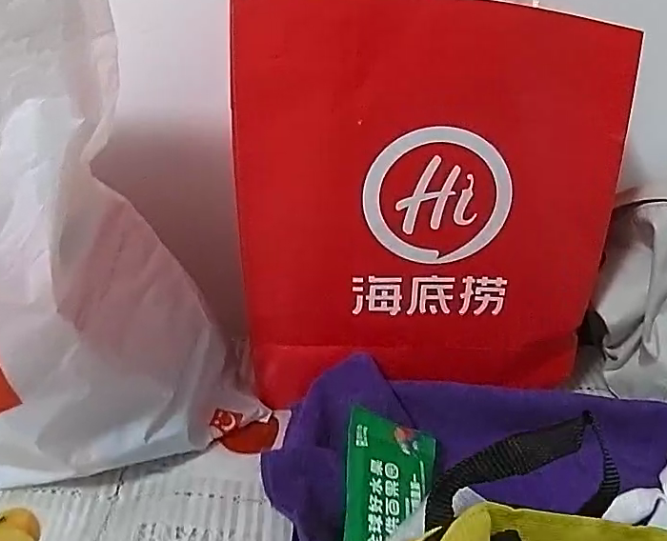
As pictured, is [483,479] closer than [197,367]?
Yes

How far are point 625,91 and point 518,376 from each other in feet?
0.682

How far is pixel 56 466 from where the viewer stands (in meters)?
0.308

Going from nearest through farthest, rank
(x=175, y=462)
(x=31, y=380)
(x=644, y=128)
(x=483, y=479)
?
(x=31, y=380), (x=483, y=479), (x=175, y=462), (x=644, y=128)

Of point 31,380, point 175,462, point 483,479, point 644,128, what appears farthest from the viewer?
point 644,128

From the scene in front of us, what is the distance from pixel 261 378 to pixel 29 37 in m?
0.267

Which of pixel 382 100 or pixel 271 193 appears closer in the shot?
pixel 382 100

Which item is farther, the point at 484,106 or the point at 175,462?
the point at 175,462

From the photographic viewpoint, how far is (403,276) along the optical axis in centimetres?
35.5

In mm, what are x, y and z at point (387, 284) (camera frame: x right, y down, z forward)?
(33, 8, 358)

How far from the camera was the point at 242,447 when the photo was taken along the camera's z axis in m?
0.365

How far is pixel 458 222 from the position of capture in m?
0.339

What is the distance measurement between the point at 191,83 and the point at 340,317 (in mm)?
208

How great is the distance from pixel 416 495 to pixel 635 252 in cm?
23.9

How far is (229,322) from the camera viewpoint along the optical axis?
400 mm

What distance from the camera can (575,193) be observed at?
1.095 ft

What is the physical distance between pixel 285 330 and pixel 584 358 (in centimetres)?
25.3

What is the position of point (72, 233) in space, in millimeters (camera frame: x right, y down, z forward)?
(-122, -24, 259)

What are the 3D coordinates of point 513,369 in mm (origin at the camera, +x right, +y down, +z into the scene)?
(123, 66, 386)

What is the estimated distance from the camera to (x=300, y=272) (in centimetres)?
35.5

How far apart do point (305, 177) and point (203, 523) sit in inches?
8.03

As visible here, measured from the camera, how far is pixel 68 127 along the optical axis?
0.243m

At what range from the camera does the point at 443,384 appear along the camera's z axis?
366 mm
